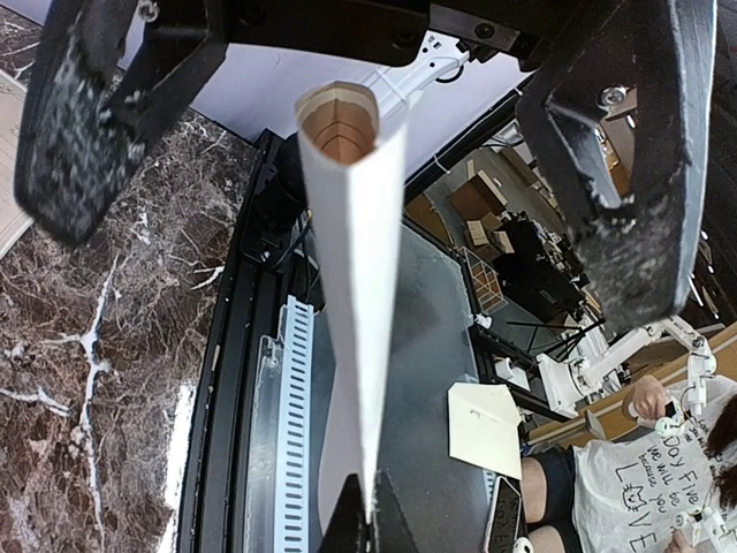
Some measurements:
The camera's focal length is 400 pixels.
I need to know which of pixel <606, 195> and pixel <434, 333> is farther from the camera. Return JSON.
Answer:
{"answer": "pixel <434, 333>"}
Distance of pixel <384, 30> from the lens in cm? Return JSON.
Answer:
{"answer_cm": 9.1}
depth from camera for pixel <465, 470>
[cm] Return JSON.
Answer:
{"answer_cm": 53.3}
